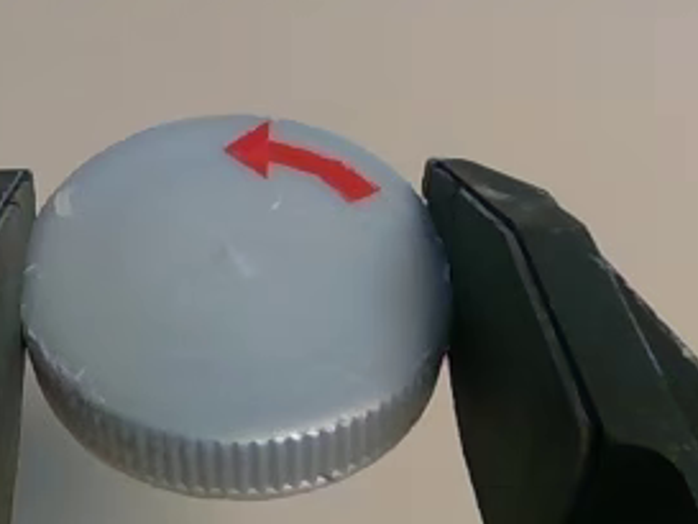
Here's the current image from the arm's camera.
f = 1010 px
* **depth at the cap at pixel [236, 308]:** 0.112 meters
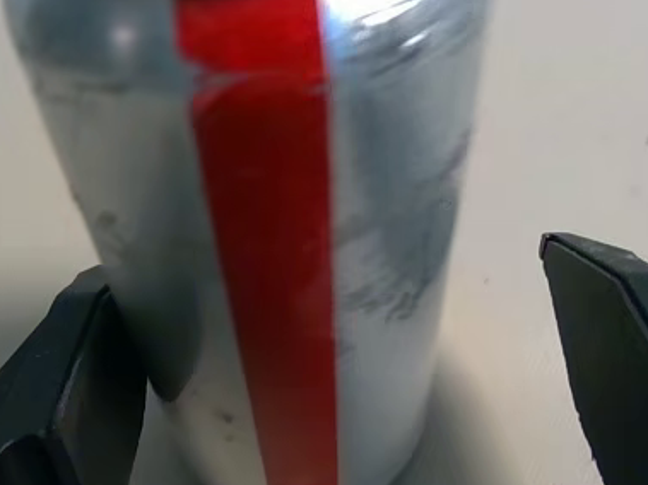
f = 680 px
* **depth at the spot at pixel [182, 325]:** 0.085 meters
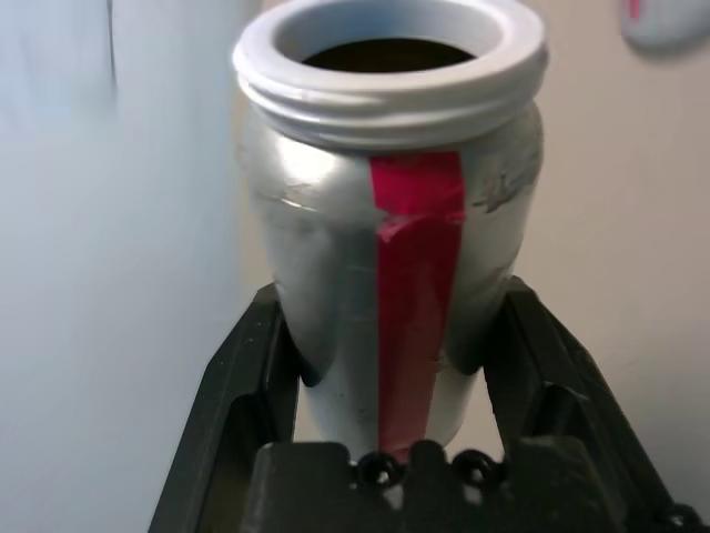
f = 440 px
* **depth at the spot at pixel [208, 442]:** 0.069 meters
